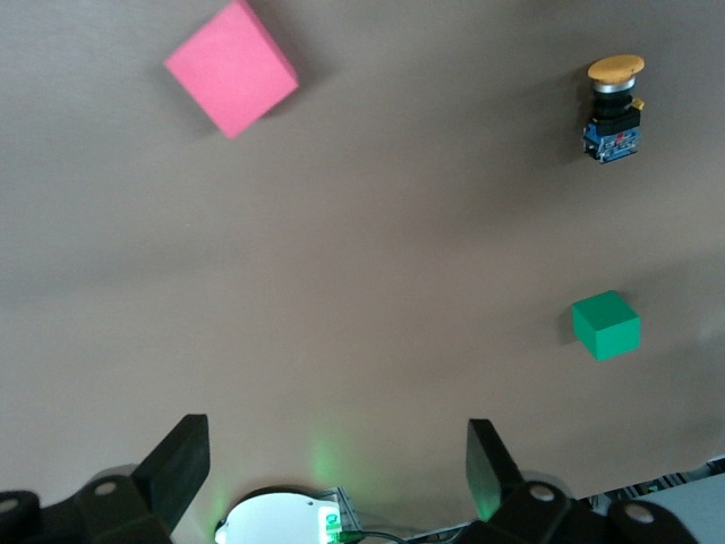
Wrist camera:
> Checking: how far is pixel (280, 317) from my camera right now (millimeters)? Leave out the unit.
459
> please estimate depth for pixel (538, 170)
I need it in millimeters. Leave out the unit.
408
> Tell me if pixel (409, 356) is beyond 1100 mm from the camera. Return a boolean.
False
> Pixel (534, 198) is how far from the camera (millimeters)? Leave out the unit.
424
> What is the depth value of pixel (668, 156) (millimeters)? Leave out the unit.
420
